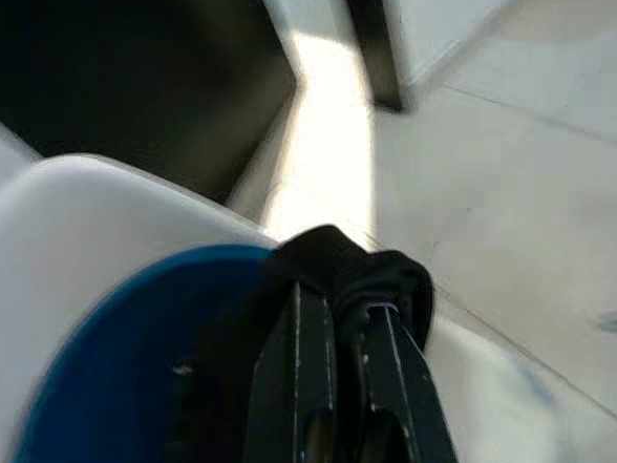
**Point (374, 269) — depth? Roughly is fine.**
Approx. 0.10 m

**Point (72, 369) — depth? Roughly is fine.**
Approx. 0.29 m

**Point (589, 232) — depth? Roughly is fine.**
Approx. 0.86 m

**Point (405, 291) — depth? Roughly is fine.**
Approx. 0.10 m

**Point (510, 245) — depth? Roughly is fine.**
Approx. 0.90 m

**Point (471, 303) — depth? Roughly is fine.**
Approx. 0.85 m

